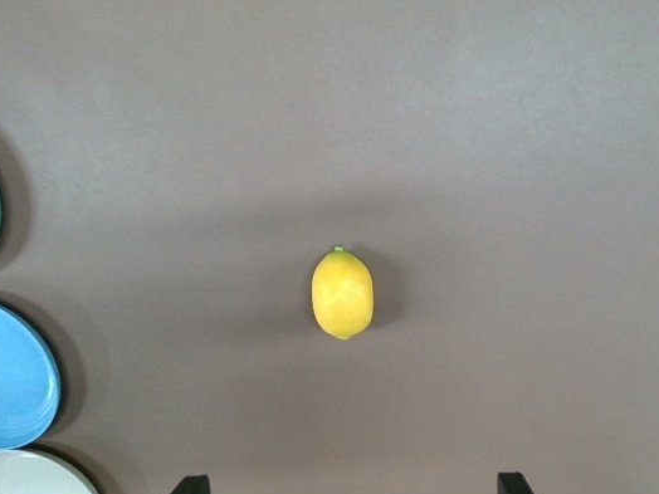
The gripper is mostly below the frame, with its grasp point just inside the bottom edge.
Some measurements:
Across and up/down, how far is the lemon from where the TCP is pointing?
Translate 2.9 centimetres left and 3.5 centimetres up.
Along the approach vector, what's the offset from the TCP to the lemon?
Something like 30.1 centimetres.
